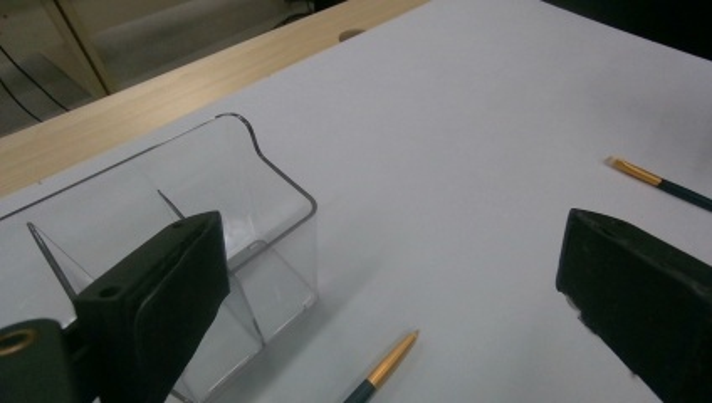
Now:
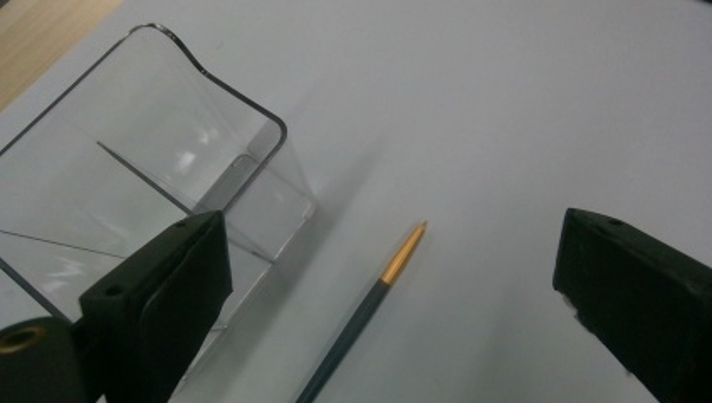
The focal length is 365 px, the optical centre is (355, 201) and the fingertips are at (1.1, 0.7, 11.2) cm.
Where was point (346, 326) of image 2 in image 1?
out of view
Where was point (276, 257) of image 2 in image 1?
[268, 339]
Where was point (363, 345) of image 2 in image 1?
out of view
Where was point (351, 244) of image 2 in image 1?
[344, 338]
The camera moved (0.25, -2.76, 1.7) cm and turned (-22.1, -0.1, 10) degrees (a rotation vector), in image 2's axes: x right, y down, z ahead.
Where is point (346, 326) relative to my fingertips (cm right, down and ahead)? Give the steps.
In image 1: out of view, so can't triangulate
Depth ≈ 18.4 cm
Right of the camera = (x - centre x) × depth / focal length = (346 - 355) × 18.4 / 365 = -0.5 cm
Down from the camera = (y - centre y) × depth / focal length = (326 - 201) × 18.4 / 365 = 6.3 cm
From the fingertips = (right, down, depth) - fingertips = (-0.5, 6.3, 18.4) - (1.1, 0.7, 11.2) = (-1.6, 5.6, 7.2) cm
Is that point where the fingertips would close? no
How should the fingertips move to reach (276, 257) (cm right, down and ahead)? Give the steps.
In image 1: (268, 339)
Lens distortion: small
Without the rotation = (268, 339) rotated by (22.1, 0.1, -10) degrees = (286, 205)
Disparity in y = 205 - 257 = -52 px
Pixels from centre = 205 - 201 = 4 px
Depth = (focal length × move down - pixels from centre × move ahead) / disparity = (365 × (-2.76) - 4 × 1.7) / (-52) = (-1007.4 - 6.8) / (-52) = -1014.2 / (-52) = 19.5 cm
Right of the camera = (x - centre x) × depth / focal length = (276 - 355) × 19.5 / 365 = -4.2 cm
Down from the camera = (y - centre y) × depth / focal length = (257 - 201) × 19.5 / 365 = 3.0 cm
From the fingertips = (right, down, depth) - fingertips = (-4.2, 3.0, 19.5) - (1.1, 0.7, 11.2) = (-5.3, 2.3, 8.3) cm
Is that point where the fingertips would close? no
